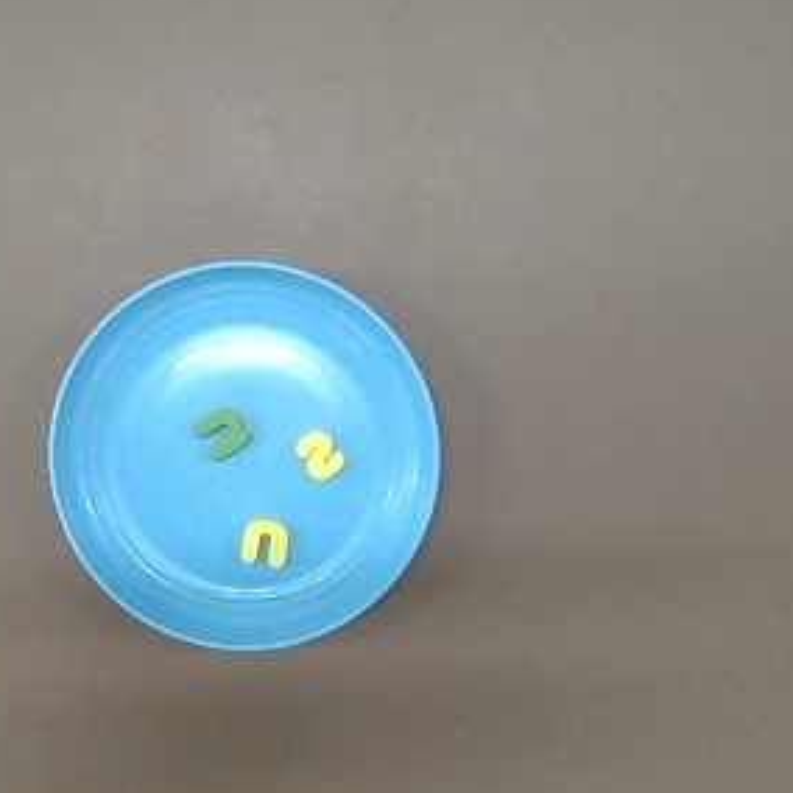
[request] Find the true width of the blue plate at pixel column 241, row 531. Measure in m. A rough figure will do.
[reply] It measures about 0.20 m.
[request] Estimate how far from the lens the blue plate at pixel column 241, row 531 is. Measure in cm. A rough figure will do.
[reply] Estimated at 57 cm.
